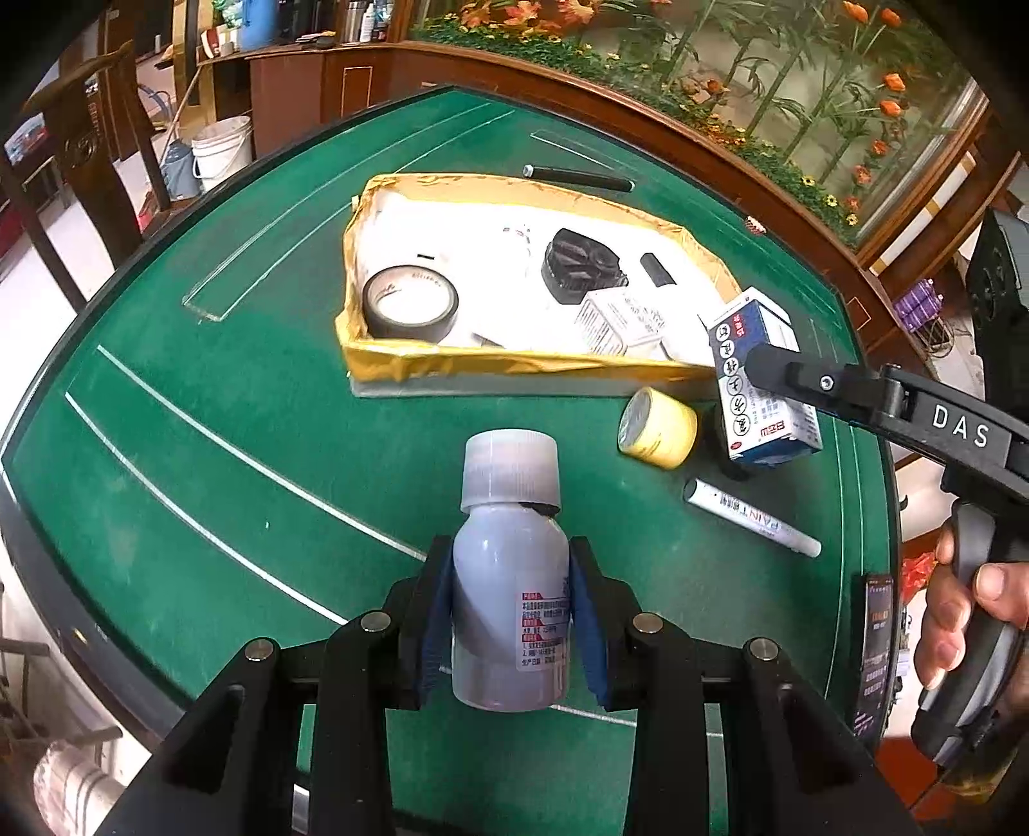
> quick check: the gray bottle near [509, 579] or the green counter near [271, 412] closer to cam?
The gray bottle.
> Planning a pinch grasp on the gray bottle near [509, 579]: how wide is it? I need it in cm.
About 3 centimetres.
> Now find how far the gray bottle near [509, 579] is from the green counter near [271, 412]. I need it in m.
About 0.17 metres.
